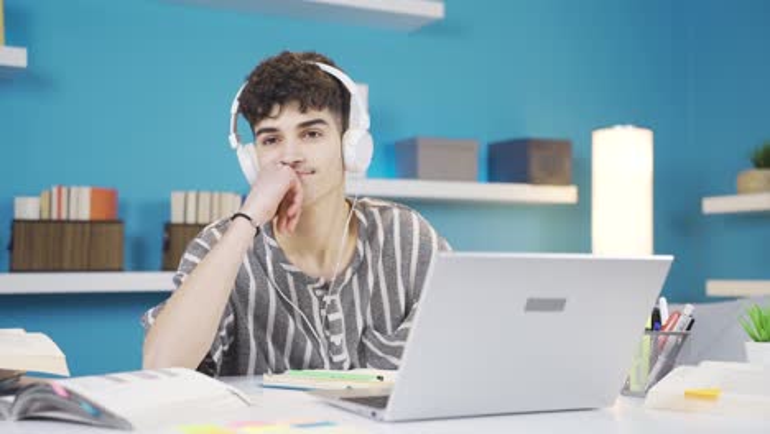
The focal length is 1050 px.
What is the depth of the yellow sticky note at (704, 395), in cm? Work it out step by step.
Endpoints: (683, 394), (720, 394)
True size: about 4.1 cm
Apparent size = 720 - 683 = 37 px
Distance from the camera = focal length * true size / apparent size = 1050 * 4.1 / 37 = 116.4 cm
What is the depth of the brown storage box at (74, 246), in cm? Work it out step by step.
Endpoints: (9, 246), (124, 246)
True size: about 30.8 cm
Apparent size = 124 - 9 = 115 px
Distance from the camera = focal length * true size / apparent size = 1050 * 30.8 / 115 = 281.2 cm
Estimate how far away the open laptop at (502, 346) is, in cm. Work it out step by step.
Endpoints: (331, 402), (673, 258)
True size: about 38.1 cm
Apparent size = sqrt((673 - 331)^2 + (402 - 258)^2) = 371 px
Distance from the camera = focal length * true size / apparent size = 1050 * 38.1 / 371 = 107.8 cm
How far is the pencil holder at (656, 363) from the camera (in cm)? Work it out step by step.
Endpoints: (622, 393), (690, 333)
True size: about 11.6 cm
Apparent size = sqrt((690 - 622)^2 + (393 - 333)^2) = 91 px
Distance from the camera = focal length * true size / apparent size = 1050 * 11.6 / 91 = 133.8 cm
